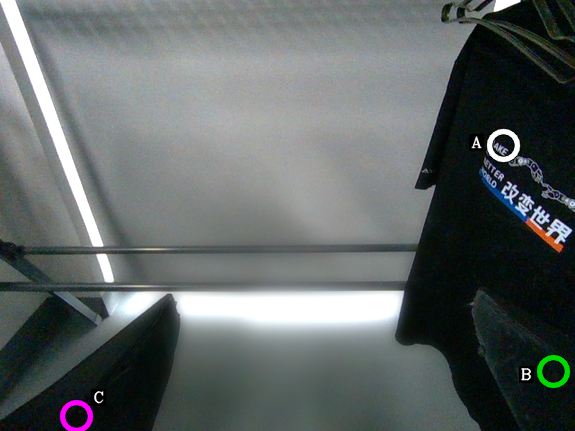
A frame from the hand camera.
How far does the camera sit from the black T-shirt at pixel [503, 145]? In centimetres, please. 61.0 centimetres
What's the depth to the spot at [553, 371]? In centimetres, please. 7.2 centimetres
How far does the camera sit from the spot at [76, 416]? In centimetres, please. 6.0 centimetres
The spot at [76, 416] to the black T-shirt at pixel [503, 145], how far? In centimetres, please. 70.3 centimetres
